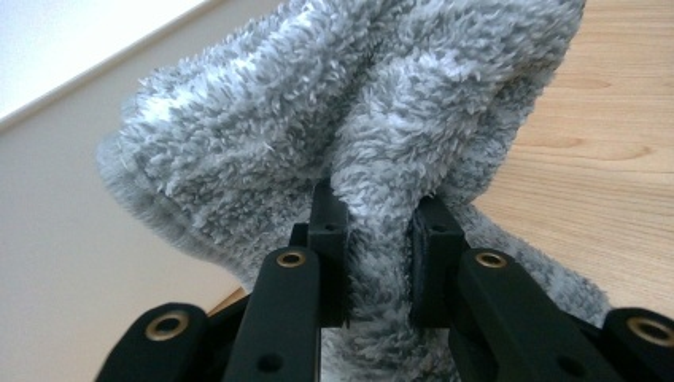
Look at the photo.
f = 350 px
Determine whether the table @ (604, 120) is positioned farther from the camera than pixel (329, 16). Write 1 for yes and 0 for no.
1
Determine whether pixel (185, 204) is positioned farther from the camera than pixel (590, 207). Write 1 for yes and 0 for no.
0
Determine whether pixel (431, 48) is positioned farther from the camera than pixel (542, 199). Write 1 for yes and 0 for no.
0
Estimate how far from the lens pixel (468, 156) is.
10 cm
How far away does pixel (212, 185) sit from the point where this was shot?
9 cm
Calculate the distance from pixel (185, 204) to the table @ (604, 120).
25 cm
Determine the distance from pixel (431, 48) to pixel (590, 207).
17 cm
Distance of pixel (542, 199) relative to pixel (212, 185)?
19 cm
